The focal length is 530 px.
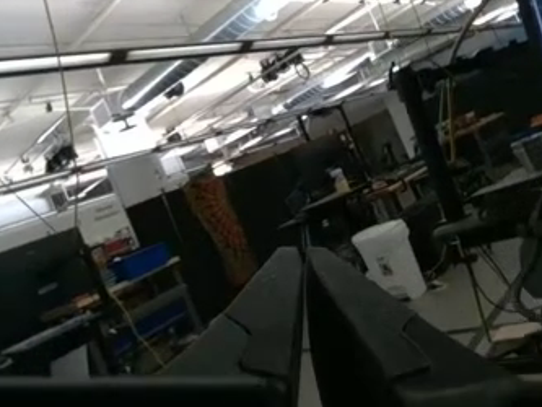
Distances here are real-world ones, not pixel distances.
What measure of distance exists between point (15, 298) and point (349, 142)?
3539 mm

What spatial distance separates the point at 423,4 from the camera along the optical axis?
5.26 meters

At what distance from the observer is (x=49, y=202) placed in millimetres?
5107

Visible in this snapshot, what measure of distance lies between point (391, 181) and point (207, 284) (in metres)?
2.23

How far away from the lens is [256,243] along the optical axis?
5858mm

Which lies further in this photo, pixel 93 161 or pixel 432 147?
pixel 93 161

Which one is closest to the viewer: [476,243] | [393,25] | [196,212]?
[476,243]

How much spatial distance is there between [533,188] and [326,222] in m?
4.39

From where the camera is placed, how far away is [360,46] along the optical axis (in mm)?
5415

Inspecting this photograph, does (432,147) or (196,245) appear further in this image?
(196,245)

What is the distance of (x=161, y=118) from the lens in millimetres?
5451

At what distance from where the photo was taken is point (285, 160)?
18.833 feet

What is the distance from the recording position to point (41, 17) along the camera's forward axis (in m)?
3.60

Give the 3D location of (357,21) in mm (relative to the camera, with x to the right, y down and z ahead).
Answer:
(882, -1869, 5362)

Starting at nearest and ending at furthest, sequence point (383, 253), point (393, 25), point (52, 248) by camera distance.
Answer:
point (52, 248) < point (383, 253) < point (393, 25)

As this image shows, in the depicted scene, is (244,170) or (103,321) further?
(244,170)

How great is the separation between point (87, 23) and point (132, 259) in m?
2.38

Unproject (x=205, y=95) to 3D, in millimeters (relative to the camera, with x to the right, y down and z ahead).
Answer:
(-681, -1127, 5423)

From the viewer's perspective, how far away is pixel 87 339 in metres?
3.42

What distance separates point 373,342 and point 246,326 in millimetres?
17

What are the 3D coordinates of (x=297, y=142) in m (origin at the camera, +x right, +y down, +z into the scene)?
(0.271, -0.654, 5.611)

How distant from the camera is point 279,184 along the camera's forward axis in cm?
578.4

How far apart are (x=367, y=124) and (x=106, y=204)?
2815 millimetres
